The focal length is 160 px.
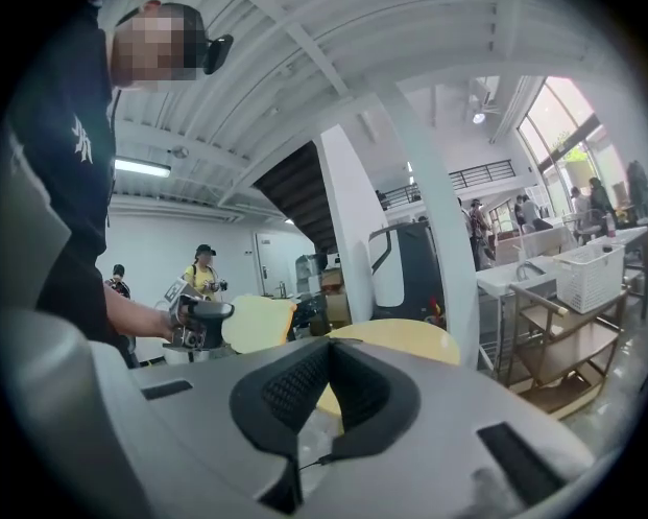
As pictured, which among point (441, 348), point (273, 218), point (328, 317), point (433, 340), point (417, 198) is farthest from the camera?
point (417, 198)

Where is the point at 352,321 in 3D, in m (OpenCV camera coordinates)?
(0.274, 0.603, 1.471)

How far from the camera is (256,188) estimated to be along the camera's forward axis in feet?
8.164

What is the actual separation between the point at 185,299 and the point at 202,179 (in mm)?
2894

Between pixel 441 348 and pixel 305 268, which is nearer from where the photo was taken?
pixel 441 348

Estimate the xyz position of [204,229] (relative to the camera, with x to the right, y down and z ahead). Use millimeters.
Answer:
(-2545, -645, 2882)

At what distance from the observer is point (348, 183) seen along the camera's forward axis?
6.528 feet

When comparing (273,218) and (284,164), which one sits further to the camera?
(273,218)

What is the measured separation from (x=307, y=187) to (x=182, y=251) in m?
2.670

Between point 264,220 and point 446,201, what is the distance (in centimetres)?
420.0

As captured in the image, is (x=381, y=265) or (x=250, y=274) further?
(x=250, y=274)

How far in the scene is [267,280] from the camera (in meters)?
3.932

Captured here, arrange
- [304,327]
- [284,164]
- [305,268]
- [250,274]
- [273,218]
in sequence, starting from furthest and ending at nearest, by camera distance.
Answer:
[273,218] → [250,274] → [305,268] → [284,164] → [304,327]

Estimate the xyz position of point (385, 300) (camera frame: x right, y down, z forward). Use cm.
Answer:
(61.9, 41.0, 150.0)

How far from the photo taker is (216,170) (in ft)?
6.701

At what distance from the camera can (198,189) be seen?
232.5 cm

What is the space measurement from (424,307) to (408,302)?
0.150m

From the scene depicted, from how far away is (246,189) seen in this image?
8.006ft

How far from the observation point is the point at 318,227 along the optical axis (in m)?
3.276

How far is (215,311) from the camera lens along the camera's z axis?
24.3 cm

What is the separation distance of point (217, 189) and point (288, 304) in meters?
3.259

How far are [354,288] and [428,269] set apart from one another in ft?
2.288

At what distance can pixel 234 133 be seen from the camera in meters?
1.505
